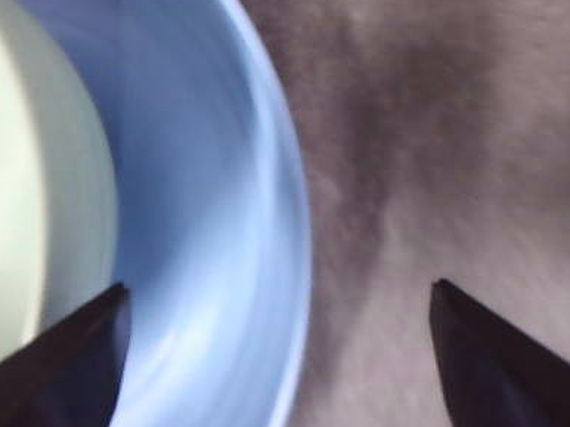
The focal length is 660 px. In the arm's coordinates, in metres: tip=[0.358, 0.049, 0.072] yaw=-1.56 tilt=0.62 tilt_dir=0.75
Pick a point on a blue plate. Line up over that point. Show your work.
Blue plate: at (163, 43)
Going straight down, the gripper lands at: (319, 291)
Offset right in the picture ≈ -0.050 m
Offset up in the picture ≈ 0.060 m
Picture right, in the arm's axes = (cos(yaw), sin(yaw)) = (cos(-1.56), sin(-1.56)) = (0.011, -1.000)
Picture up, in the arm's axes = (-sin(yaw), cos(yaw)) = (1.000, 0.011)
Move = offset right · picture right + offset up · picture up = -0.050 · (0.011, -1.000) + 0.060 · (1.000, 0.011) = (0.059, 0.051) m
Target = tip + move = (0.358, 0.049) + (0.059, 0.051) = (0.417, 0.100) m
Distance to move = √(0.059² + 0.051²) = 0.078 m
Lined up already (within 0.02 m)? 0.078 ≥ 0.02, so no
